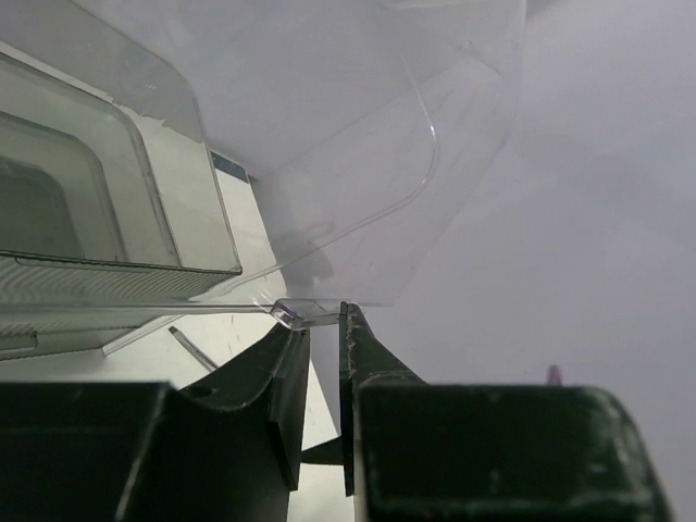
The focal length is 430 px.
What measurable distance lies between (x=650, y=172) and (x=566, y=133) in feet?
0.401

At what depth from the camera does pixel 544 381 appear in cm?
60.0

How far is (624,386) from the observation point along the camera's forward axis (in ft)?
1.827

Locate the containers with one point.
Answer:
(327,131)

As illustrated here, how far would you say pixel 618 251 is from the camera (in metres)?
0.577

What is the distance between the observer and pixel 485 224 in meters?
0.655

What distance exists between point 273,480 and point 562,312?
61.6 cm

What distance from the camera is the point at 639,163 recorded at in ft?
1.889

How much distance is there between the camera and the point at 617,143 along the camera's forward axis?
0.590 m

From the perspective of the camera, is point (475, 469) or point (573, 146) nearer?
point (475, 469)

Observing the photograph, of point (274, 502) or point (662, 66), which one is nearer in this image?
point (274, 502)

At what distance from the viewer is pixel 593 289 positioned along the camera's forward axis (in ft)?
1.921

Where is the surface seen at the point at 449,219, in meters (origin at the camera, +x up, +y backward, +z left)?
(0.073, -0.680, -0.175)

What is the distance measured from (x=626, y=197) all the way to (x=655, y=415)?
28.9 cm

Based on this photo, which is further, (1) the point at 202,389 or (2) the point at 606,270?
(2) the point at 606,270

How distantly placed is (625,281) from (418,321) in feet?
0.958

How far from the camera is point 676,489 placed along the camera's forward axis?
52.7 cm

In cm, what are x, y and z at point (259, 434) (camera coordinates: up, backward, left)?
(-2.6, -6.6, 1.3)
